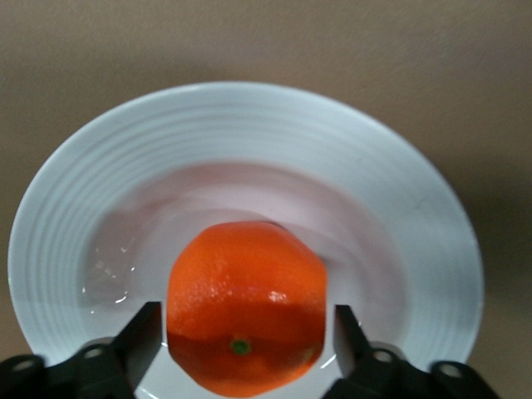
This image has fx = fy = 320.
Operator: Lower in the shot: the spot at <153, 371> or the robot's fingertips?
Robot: the spot at <153, 371>
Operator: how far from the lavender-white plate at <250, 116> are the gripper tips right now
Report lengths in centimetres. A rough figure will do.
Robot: 10 cm
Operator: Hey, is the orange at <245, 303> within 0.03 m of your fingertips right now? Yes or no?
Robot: no
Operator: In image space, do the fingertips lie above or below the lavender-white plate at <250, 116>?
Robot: below
